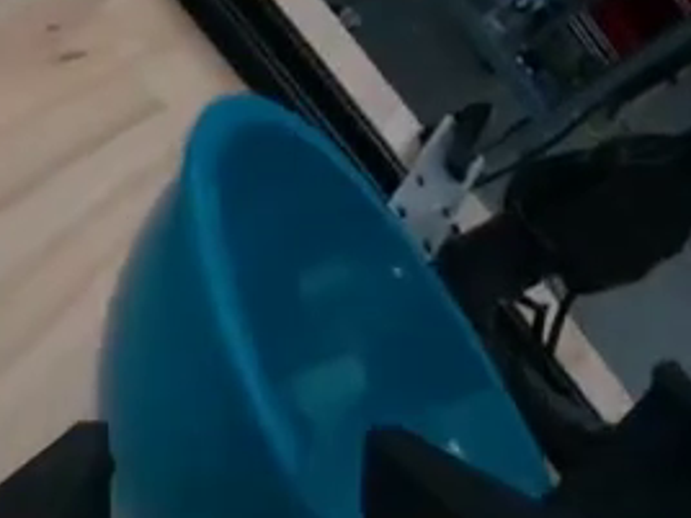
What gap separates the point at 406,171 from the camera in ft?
2.147

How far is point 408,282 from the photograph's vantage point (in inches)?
9.44

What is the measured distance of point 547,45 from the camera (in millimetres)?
3531

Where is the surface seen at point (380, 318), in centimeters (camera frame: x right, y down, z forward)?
(0.9, 1.7, 23.7)

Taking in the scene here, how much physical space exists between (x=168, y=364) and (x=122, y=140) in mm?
347

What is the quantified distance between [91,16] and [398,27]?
276.5 centimetres

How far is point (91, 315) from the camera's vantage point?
378mm

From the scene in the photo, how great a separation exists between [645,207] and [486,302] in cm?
12.7

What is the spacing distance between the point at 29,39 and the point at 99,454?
0.400 metres

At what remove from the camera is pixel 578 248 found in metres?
0.553

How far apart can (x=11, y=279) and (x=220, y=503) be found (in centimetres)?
26.4

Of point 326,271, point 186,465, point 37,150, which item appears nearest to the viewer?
point 186,465

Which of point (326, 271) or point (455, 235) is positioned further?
point (455, 235)

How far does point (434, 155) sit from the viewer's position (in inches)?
26.87

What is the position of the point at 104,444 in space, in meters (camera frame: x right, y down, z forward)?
(-0.028, 0.022, 0.093)

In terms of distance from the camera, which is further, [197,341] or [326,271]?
[326,271]

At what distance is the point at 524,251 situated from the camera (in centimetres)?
59.3

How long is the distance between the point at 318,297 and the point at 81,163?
241 mm

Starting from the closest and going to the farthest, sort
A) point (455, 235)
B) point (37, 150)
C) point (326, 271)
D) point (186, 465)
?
point (186, 465)
point (326, 271)
point (37, 150)
point (455, 235)

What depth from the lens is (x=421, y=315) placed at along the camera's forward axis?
0.241 metres

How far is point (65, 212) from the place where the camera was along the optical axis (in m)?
0.396

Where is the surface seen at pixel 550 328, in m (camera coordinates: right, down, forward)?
(0.149, 0.054, 0.666)

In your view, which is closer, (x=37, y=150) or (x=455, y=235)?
(x=37, y=150)
